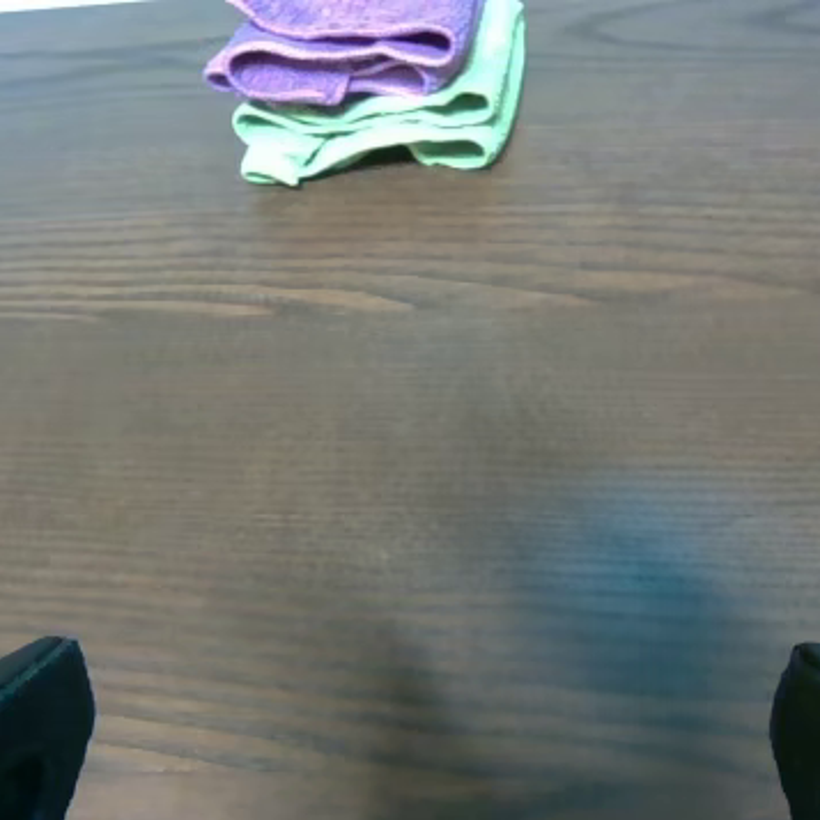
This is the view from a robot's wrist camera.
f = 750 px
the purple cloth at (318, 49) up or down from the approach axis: Up
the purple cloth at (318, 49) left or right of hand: Left
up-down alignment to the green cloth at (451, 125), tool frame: Up 39 mm
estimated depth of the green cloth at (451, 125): 361 mm
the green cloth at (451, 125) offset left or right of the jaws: Right 14 mm
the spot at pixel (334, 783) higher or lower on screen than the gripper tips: Lower
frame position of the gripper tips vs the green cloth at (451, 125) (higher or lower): Lower
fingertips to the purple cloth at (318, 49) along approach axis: 314 mm
